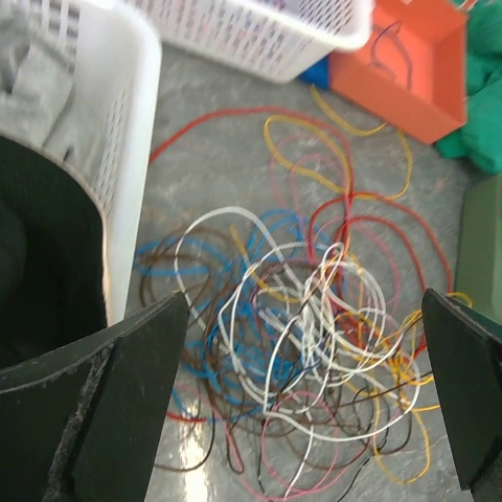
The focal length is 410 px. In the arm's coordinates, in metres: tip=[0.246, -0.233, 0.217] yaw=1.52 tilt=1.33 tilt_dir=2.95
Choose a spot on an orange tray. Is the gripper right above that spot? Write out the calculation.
Orange tray: at (409, 93)
Where the gripper would land: (169, 369)
Error right in the picture ≈ 0.212 m
Error up in the picture ≈ 0.318 m
Picture right, in the arm's axes = (cos(yaw), sin(yaw)) = (cos(1.52), sin(1.52)) = (0.051, 0.999)
Picture up, in the arm's axes = (-sin(yaw), cos(yaw)) = (-0.999, 0.051)
Move = error right × picture right + error up × picture up = 0.212 × (0.051, 0.999) + 0.318 × (-0.999, 0.051) = (-0.307, 0.228) m
Target = tip + move = (0.246, -0.233) + (-0.307, 0.228) = (-0.061, -0.005) m
Distance to move = √((-0.307)² + 0.228²) = 0.382 m
Lined up (within 0.02 m)? 0.382 ≥ 0.02, so no
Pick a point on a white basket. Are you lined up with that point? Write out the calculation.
White basket: at (269, 39)
Where the gripper would land: (169, 369)
Error right in the picture ≈ 0.024 m
Error up in the picture ≈ 0.268 m
Picture right, in the arm's axes = (cos(yaw), sin(yaw)) = (cos(1.52), sin(1.52)) = (0.051, 0.999)
Picture up, in the arm's axes = (-sin(yaw), cos(yaw)) = (-0.999, 0.051)
Move = error right × picture right + error up × picture up = 0.024 × (0.051, 0.999) + 0.268 × (-0.999, 0.051) = (-0.267, 0.038) m
Target = tip + move = (0.246, -0.233) + (-0.267, 0.038) = (-0.021, -0.195) m
Distance to move = √((-0.267)² + 0.038²) = 0.270 m
Lined up (within 0.02 m)? 0.270 ≥ 0.02, so no
